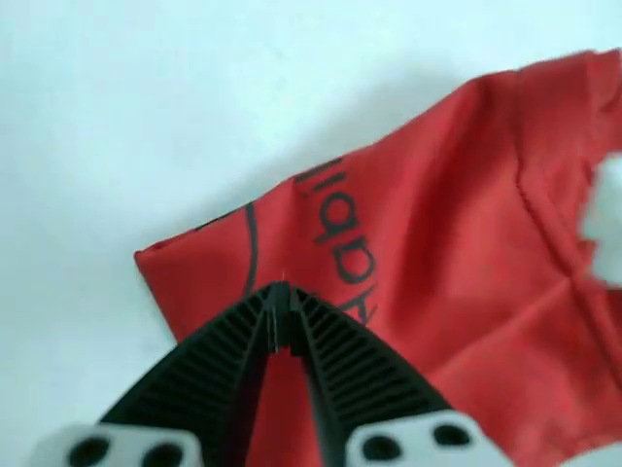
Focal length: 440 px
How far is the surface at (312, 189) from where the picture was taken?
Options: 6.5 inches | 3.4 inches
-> 6.5 inches
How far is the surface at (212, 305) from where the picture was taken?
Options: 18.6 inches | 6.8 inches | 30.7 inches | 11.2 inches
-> 6.8 inches
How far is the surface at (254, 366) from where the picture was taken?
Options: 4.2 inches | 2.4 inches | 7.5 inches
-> 4.2 inches
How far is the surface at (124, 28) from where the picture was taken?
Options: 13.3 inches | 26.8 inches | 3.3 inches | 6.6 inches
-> 6.6 inches
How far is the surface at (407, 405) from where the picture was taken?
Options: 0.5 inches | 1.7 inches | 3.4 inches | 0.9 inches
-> 3.4 inches
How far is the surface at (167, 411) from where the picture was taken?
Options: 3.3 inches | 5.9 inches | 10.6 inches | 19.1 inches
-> 3.3 inches
